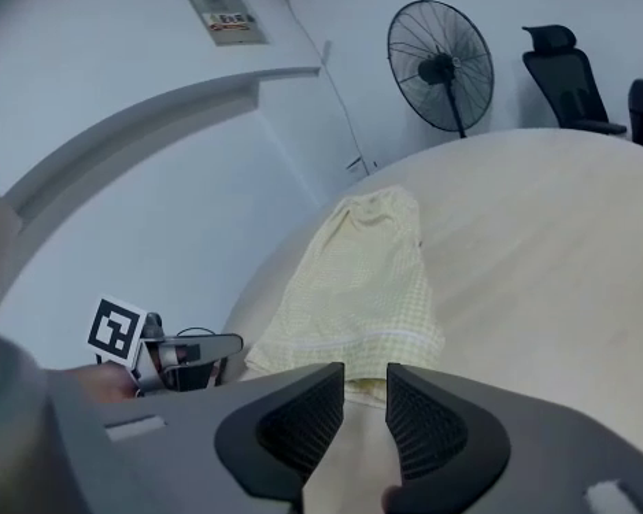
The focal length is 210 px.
Q: How far back from the lens is point 317,199?
[a] 1032.4 cm [b] 520.7 cm [c] 132.5 cm [d] 262.7 cm
A: c
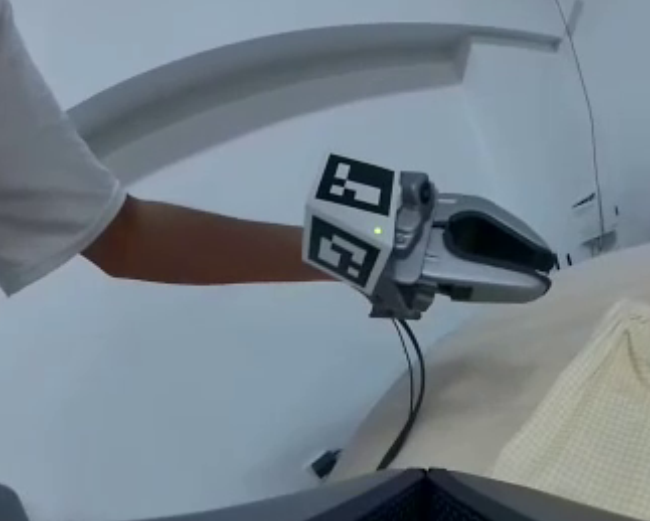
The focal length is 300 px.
Q: How far back from the lens is point 514,204?
[a] 101.0 cm [b] 163.9 cm
A: a
